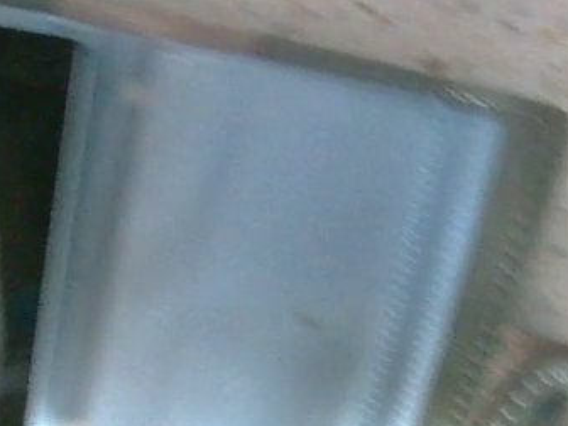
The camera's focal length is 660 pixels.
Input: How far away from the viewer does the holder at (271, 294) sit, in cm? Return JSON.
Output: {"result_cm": 13.0}
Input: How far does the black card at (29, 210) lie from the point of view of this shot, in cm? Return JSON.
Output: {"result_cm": 13.7}
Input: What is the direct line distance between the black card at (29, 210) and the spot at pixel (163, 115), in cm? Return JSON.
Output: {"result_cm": 3.6}
